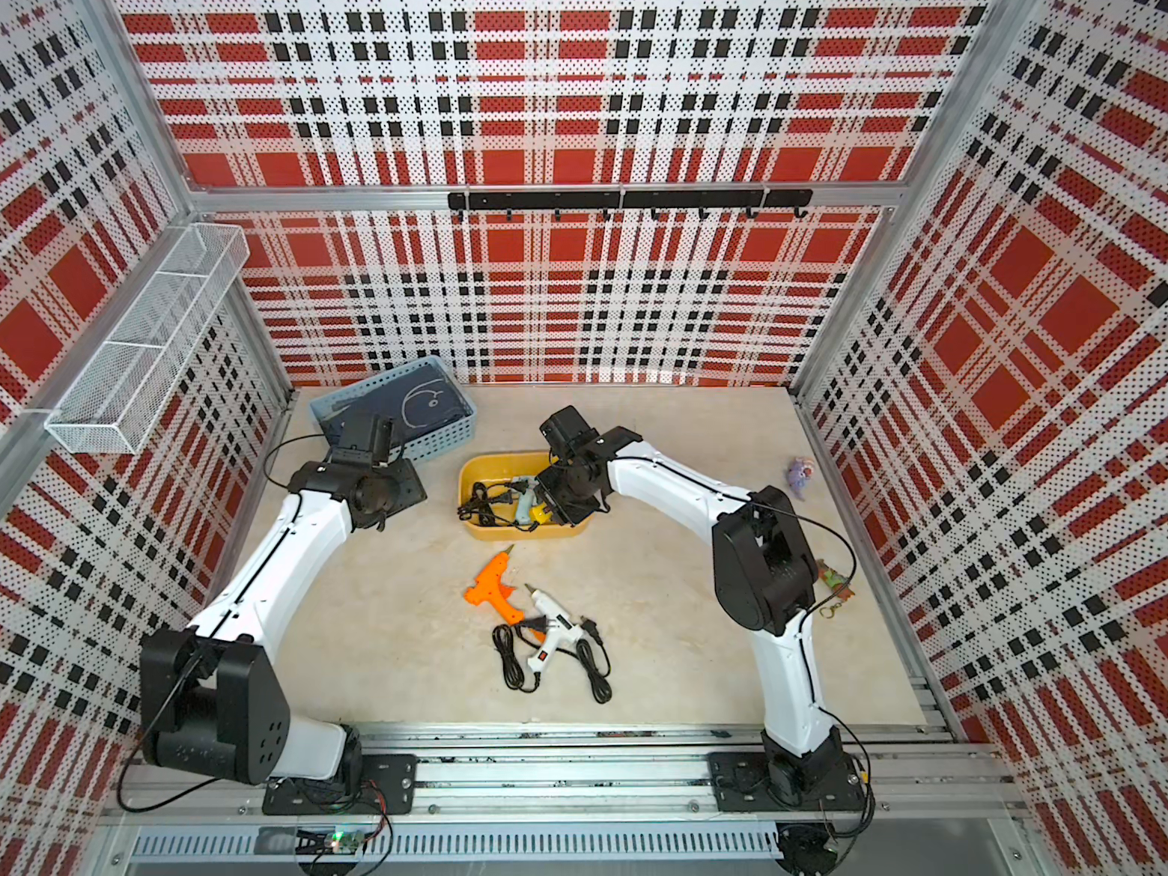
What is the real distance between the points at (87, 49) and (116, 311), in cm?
34.4
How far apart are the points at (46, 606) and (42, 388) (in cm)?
25.8
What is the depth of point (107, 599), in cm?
75.1
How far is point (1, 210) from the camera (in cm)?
60.2
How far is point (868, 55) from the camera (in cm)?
77.6
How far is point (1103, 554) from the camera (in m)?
0.63
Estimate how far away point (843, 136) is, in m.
0.86
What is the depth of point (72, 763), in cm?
68.7
